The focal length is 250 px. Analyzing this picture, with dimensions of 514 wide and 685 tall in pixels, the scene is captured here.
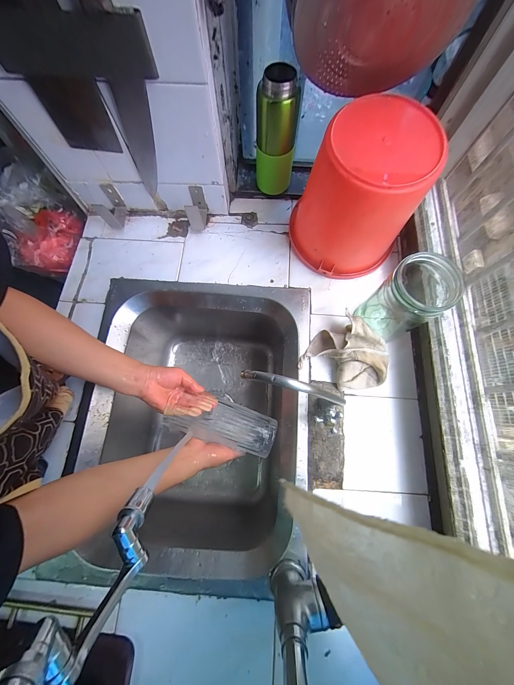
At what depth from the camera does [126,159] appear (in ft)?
1.403

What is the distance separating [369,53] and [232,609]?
0.776m

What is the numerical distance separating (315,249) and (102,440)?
519mm

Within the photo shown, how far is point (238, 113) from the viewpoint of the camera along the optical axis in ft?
1.515

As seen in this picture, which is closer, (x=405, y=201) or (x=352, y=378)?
(x=405, y=201)

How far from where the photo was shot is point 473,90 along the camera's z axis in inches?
15.92

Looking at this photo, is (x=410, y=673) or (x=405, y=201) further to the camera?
(x=405, y=201)

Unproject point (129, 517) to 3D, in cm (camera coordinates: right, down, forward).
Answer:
(-11.7, 16.1, 22.6)

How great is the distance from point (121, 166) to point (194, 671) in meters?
0.789

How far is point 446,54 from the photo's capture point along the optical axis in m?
0.380

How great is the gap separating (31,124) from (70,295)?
0.269m

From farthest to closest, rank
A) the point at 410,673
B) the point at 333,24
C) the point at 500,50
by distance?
the point at 500,50 > the point at 333,24 > the point at 410,673

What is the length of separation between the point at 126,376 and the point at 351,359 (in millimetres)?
368

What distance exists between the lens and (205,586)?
1.172ft

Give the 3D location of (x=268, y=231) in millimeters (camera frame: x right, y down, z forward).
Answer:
(24, -238, 529)

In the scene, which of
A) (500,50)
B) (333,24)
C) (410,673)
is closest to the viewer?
(410,673)

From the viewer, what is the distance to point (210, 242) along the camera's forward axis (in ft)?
1.722

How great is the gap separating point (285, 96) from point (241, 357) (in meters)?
0.515

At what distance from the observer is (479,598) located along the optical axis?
0.112 m

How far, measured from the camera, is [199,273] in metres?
0.501

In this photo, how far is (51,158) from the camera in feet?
1.413

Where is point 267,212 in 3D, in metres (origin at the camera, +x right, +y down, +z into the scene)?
(0.023, -0.283, 0.537)

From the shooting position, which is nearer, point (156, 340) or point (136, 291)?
point (136, 291)
